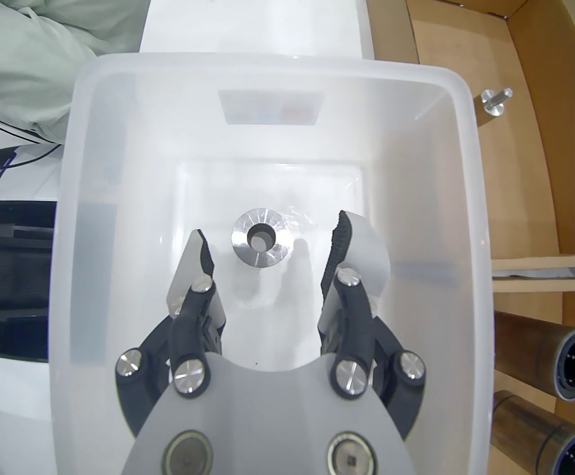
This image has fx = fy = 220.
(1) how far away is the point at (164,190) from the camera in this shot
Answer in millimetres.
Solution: 187
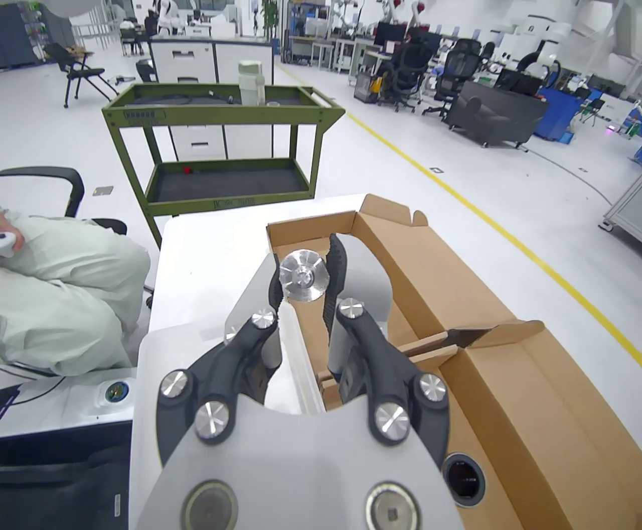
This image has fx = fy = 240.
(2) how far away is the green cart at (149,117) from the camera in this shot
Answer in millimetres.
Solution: 672
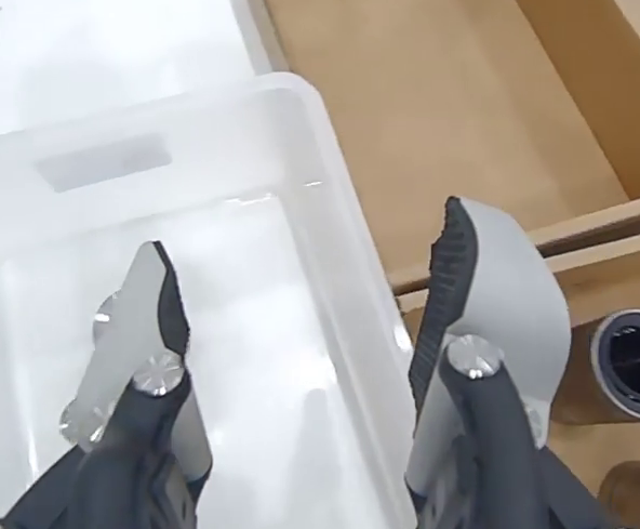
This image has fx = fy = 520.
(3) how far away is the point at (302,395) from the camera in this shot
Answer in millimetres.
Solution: 289
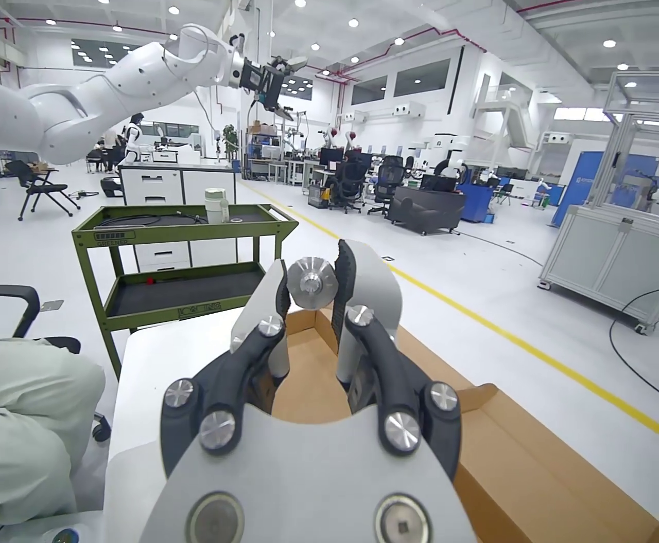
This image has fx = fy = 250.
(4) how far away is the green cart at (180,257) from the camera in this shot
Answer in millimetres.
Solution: 1975
